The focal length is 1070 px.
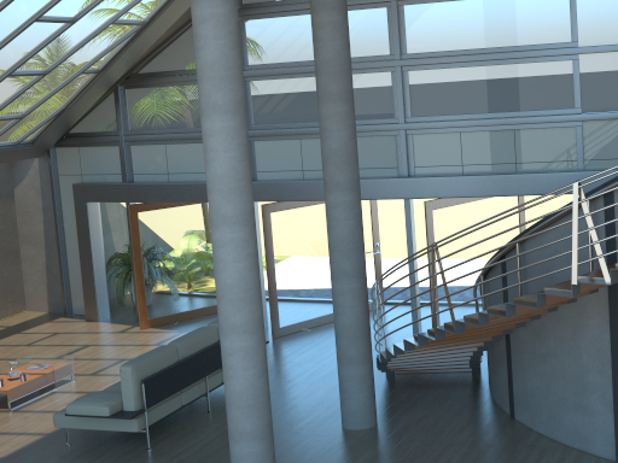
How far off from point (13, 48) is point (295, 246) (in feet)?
15.8

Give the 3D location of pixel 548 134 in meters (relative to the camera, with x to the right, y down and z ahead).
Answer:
(3.21, -1.30, 14.08)

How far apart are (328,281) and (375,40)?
3827 millimetres

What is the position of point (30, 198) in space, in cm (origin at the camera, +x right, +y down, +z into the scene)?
(-475, -58, 1897)

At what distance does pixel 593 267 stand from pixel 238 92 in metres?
3.54

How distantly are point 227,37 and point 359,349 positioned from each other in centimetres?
394

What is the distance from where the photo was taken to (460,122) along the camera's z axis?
1446 cm

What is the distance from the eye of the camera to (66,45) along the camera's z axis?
14.5 metres

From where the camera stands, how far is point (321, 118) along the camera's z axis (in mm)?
11016

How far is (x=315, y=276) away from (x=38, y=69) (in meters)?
4.93

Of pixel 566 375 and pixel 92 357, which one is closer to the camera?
pixel 566 375

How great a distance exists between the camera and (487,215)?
1530cm

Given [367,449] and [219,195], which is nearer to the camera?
[219,195]

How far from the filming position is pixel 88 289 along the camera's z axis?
59.1 ft

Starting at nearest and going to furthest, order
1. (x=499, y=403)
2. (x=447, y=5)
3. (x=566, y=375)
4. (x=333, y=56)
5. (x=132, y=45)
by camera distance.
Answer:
(x=566, y=375) → (x=333, y=56) → (x=499, y=403) → (x=447, y=5) → (x=132, y=45)

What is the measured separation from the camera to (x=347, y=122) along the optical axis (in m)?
11.0

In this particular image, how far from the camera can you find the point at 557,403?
34.0ft

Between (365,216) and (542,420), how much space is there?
672 centimetres

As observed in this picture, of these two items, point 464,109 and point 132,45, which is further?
point 132,45

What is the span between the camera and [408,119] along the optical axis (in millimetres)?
14799

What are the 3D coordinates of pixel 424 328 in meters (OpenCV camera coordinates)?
(1.68, 1.41, 15.56)

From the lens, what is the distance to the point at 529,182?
1399cm

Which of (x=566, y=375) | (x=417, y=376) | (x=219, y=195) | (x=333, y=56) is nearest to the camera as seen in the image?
(x=219, y=195)
